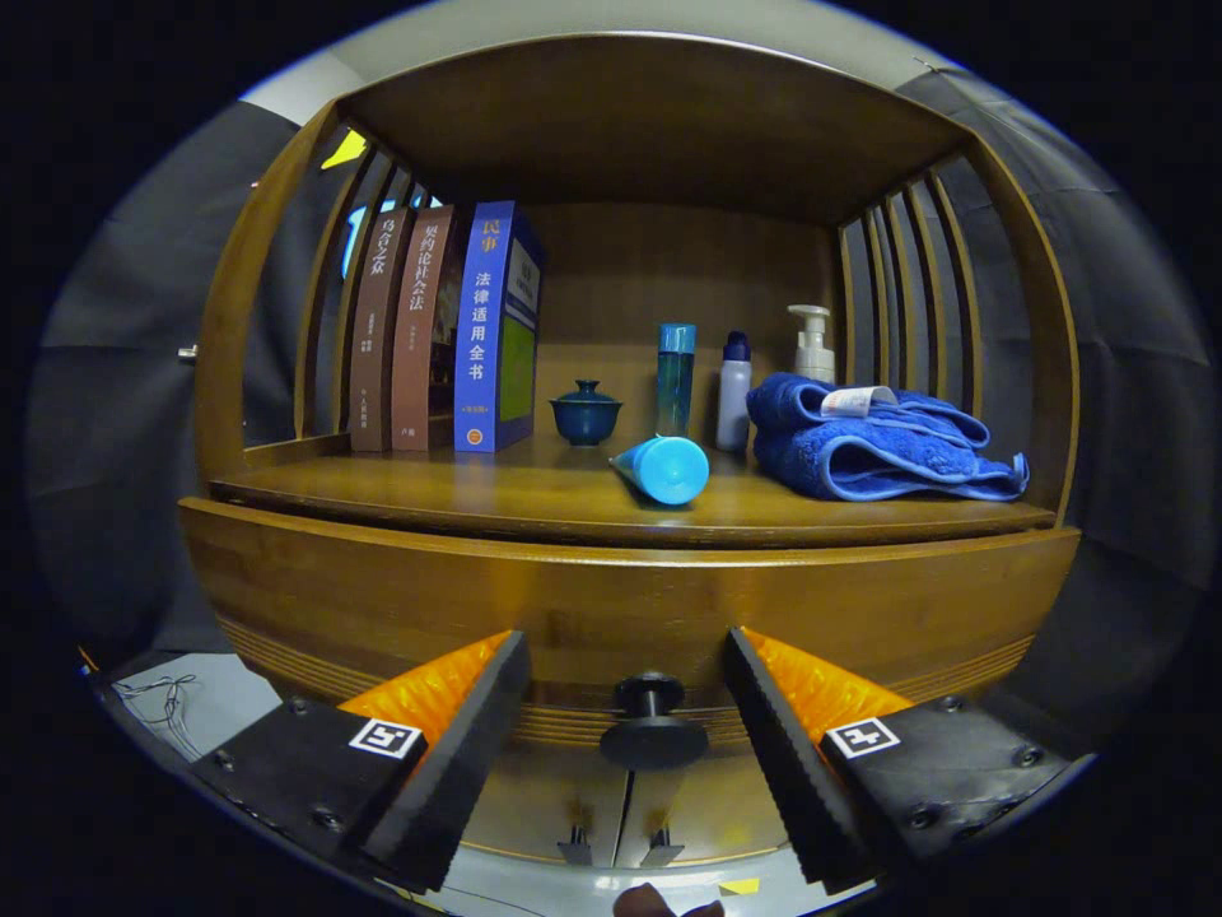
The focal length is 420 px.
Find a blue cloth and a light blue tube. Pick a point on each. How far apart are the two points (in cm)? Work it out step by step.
Blue cloth: pixel (891, 454), depth ≈ 19.5 cm
Light blue tube: pixel (658, 466), depth ≈ 18.1 cm
Gap across the image ≈ 12.9 cm
Depth gap = 19.5 − 18.1 = 1.4 cm
Distance = √(gap across the image² + depth gap²) = √(12.9² + 1.4²) = 13.0 cm
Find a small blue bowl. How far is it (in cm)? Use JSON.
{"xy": [586, 409], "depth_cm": 37.7}
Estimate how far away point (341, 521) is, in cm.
15.6
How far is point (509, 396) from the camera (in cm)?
37.2
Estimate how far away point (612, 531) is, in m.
0.155
